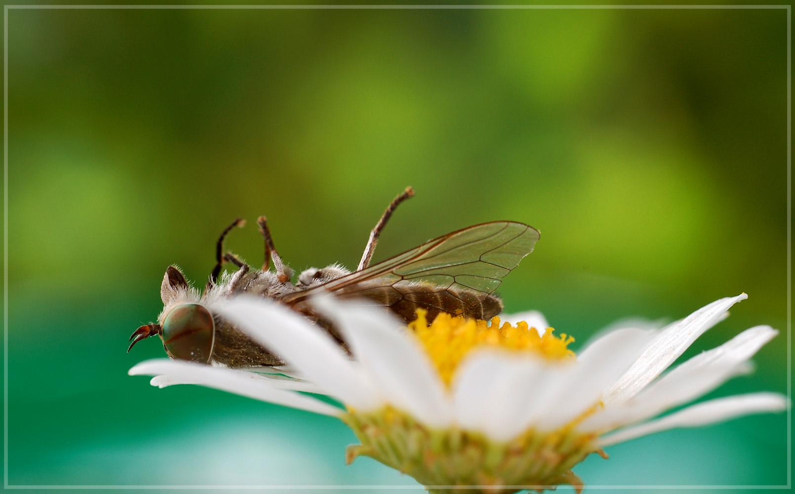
Question: Can you measure the white petal located at 230,384 to the fly on flower located at 382,283?
Answer: 1.0 centimeters.

Question: Depth estimate for the white petal located at 230,384, please.
a) 1.4 centimeters b) 2.5 centimeters c) 4.3 centimeters d) 7.5 centimeters
Answer: c) 4.3 centimeters

Question: How far from the camera would you say point 479,417 is?
a) 3.9 centimeters b) 2.2 centimeters c) 1.3 centimeters
Answer: a) 3.9 centimeters

Question: How far is the fly on flower from where the picture was taken?
a) 2.6 centimeters b) 4.9 centimeters
Answer: b) 4.9 centimeters

Question: Camera-to-point 408,310 range?
a) 2.8 centimeters b) 4.9 centimeters
Answer: b) 4.9 centimeters

Question: Say whether point 564,409 is located less than 2 centimeters from the camera that shot this.
a) No b) Yes
Answer: a) No

